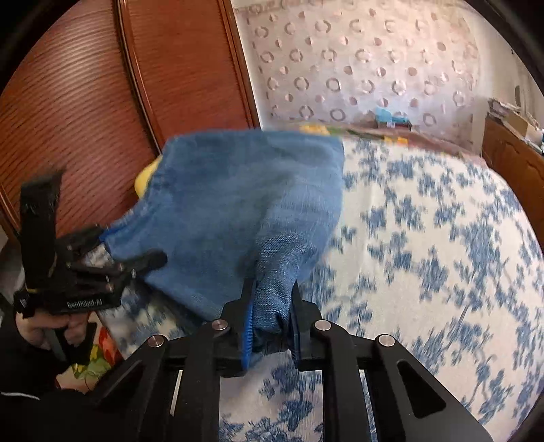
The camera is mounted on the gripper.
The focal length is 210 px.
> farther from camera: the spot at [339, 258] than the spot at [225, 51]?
nope
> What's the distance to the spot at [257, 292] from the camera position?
0.106 m
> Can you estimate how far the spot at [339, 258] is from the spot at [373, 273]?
0.034 m
